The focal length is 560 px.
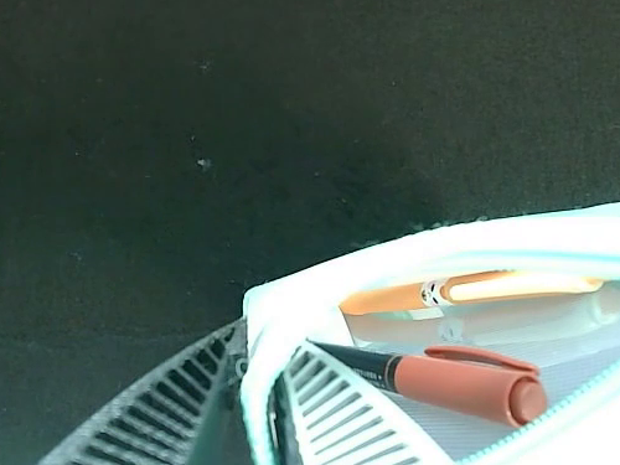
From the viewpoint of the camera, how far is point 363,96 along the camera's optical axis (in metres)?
0.302

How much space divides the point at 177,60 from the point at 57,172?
0.274 ft

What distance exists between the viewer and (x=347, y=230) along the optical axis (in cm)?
29.4

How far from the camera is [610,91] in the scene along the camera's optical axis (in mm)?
314

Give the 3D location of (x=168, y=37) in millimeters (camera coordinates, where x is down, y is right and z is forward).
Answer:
(-100, -73, 294)

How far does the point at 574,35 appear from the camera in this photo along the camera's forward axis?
316 mm

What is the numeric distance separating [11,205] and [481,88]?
0.820 feet

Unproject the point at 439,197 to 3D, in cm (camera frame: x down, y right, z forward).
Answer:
(-1.8, 6.9, 30.0)

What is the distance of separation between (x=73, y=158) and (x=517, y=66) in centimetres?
23.9

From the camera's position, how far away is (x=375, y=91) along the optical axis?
30.3 cm

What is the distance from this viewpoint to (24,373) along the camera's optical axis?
26.9 centimetres

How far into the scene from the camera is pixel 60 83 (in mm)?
286

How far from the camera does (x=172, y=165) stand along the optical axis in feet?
0.942

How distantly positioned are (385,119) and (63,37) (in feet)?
0.557

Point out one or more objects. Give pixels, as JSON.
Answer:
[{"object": "red-brown pen", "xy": [465, 382]}, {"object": "pouch", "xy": [602, 238]}, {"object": "orange pen", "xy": [490, 287]}]
